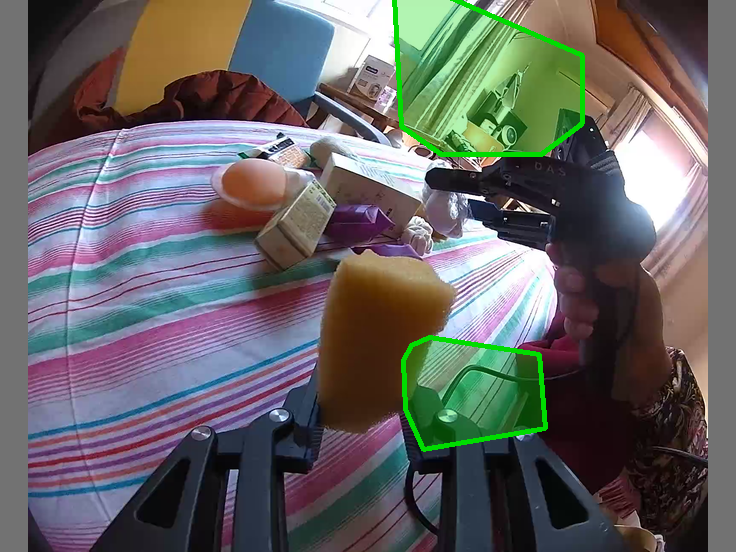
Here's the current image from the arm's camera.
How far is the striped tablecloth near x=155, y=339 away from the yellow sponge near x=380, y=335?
0.118 meters.
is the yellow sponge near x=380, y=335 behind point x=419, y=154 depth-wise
No.
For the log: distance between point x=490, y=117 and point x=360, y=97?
1.640 meters.
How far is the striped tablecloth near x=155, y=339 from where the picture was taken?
0.104 meters.
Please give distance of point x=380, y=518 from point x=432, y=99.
1.875 meters.
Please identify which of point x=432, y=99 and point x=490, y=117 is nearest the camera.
Point x=432, y=99.
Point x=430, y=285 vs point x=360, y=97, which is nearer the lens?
Point x=430, y=285.
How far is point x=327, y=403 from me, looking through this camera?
0.086 meters.
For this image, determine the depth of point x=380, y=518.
0.095 meters.
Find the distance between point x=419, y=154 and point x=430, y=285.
1.346 meters.
